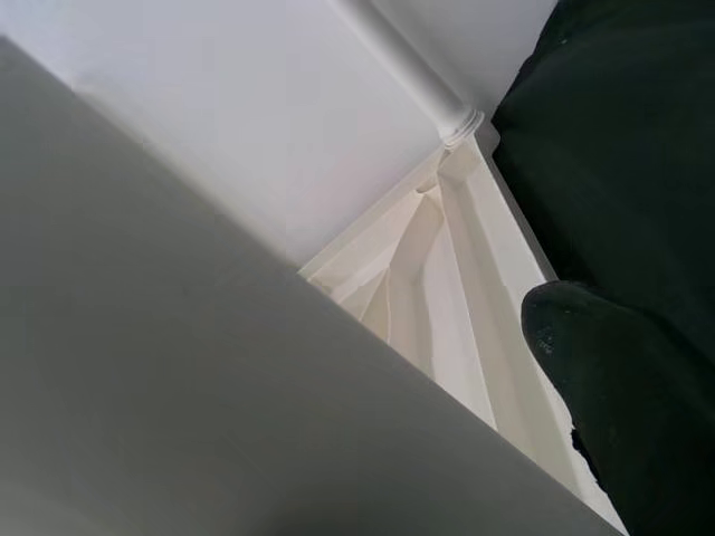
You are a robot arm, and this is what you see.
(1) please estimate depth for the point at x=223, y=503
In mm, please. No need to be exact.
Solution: I'd say 65 mm.
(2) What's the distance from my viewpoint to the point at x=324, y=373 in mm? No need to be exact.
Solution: Maybe 72 mm.
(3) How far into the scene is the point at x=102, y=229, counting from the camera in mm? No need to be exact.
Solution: Depth: 68 mm.
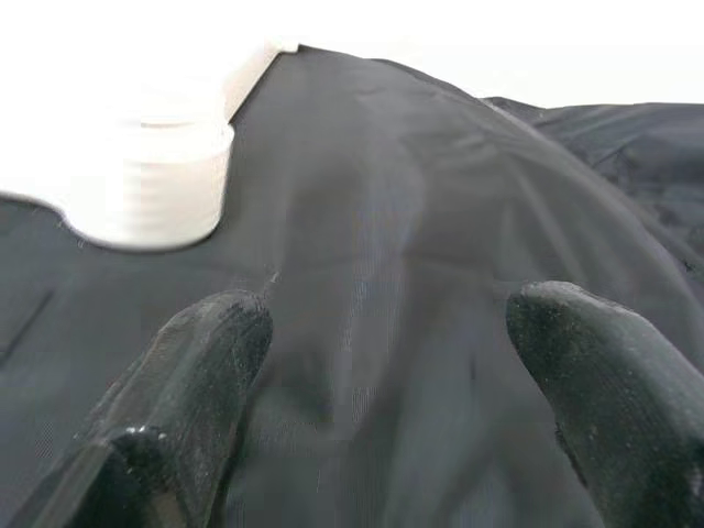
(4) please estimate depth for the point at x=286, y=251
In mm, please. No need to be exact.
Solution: I'd say 174 mm.
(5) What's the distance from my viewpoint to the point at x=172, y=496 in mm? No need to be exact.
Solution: Maybe 64 mm.
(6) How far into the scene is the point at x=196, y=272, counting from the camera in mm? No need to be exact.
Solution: Depth: 157 mm.
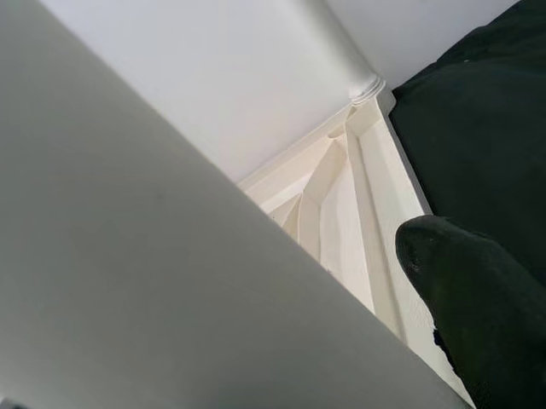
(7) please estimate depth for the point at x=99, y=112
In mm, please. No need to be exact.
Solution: I'd say 91 mm.
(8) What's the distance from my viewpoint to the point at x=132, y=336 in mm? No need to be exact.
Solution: Maybe 52 mm.
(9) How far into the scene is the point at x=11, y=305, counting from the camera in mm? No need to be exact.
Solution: Depth: 48 mm.
